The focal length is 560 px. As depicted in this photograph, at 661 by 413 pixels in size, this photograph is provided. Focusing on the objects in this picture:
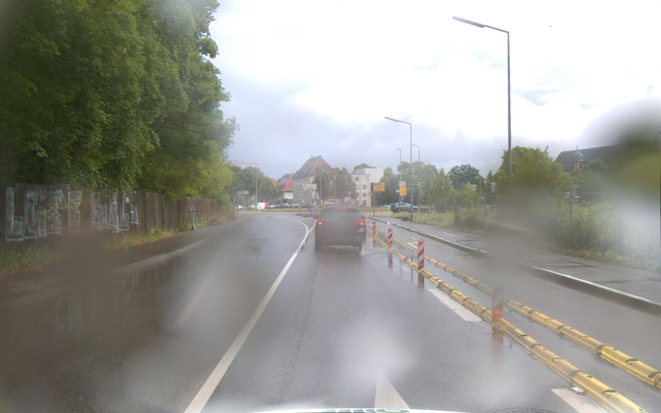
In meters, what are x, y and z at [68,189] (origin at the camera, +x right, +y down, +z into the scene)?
(-7.88, -0.38, 16.38)

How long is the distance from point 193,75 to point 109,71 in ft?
33.6

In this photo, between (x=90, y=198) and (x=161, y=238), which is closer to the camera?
(x=90, y=198)

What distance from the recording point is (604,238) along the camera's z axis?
1597cm

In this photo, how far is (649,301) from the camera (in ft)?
30.4

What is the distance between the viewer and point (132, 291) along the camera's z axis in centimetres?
2201

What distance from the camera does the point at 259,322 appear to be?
25.3ft

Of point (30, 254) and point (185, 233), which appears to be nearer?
point (30, 254)

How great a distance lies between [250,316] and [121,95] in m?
5.93

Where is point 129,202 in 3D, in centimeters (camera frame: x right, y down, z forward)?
(-810, -2, 2177)

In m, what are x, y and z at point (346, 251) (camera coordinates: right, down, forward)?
(0.36, 1.51, 18.30)

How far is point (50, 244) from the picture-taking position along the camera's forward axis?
15353 millimetres

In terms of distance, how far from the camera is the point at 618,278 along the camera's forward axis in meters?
12.0

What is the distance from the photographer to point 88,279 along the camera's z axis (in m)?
11.9

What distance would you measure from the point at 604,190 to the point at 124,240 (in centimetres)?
1655

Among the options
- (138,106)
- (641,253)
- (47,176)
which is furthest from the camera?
(47,176)

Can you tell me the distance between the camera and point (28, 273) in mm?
12700

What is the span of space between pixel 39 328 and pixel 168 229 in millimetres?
14989

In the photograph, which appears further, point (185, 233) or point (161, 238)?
point (185, 233)

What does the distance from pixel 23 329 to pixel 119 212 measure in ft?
23.8

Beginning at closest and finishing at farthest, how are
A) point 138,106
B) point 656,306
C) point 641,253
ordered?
point 656,306 < point 138,106 < point 641,253

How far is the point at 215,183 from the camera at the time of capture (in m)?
29.9

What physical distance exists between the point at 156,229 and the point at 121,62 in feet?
58.4
